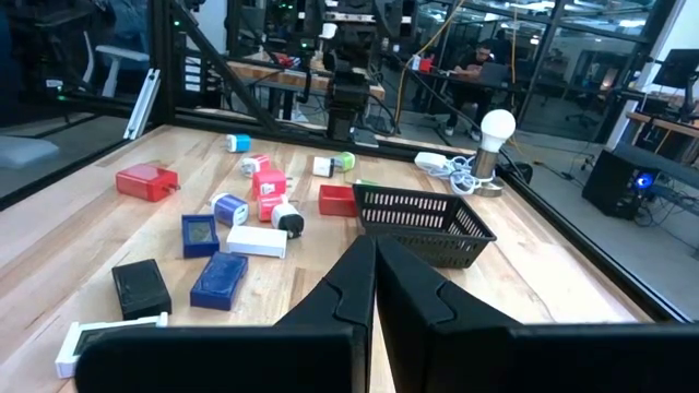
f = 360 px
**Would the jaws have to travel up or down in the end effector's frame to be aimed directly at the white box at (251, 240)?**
Down.

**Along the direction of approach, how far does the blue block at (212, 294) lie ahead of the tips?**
0.156 meters.

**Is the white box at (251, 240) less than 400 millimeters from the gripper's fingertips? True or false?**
True.

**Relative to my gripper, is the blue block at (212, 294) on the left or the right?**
Left.

